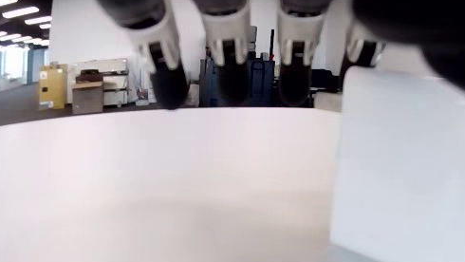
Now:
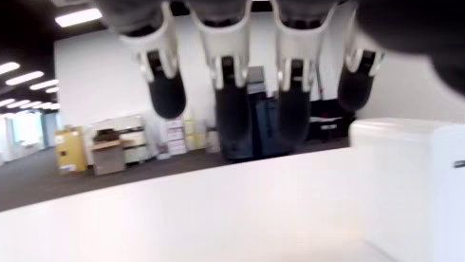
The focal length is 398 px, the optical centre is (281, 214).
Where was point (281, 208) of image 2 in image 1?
[256, 149]
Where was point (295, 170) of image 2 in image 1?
[273, 122]
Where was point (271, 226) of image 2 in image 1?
[245, 162]
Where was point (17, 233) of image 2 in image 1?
[2, 149]
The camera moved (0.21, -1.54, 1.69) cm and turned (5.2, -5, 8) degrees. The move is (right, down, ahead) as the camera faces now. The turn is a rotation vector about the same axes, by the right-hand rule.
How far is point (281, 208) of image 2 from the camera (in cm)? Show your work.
In image 1: (256, 149)
Lens distortion: small
Without the rotation = (256, 149) rotated by (-5.2, 5, -8) degrees = (285, 187)
Parallax in y = 187 - 208 = -21 px
Pixels from centre = 187 - 214 = -27 px
Depth = (focal length × move down - pixels from centre × move ahead) / parallax = (398 × (-1.54) - (-27) × 1.69) / (-21) = (-612.92 - (-45.63)) / (-21) = -567.29 / (-21) = 27.0 cm
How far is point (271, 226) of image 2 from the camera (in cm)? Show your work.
In image 1: (245, 162)
Lens distortion: small
Without the rotation = (245, 162) rotated by (-5.2, 5, -8) degrees = (276, 201)
Parallax in y = 201 - 226 = -25 px
Pixels from centre = 201 - 214 = -13 px
Depth = (focal length × move down - pixels from centre × move ahead) / parallax = (398 × (-1.54) - (-13) × 1.69) / (-25) = (-612.92 - (-21.97)) / (-25) = -590.95 / (-25) = 23.6 cm
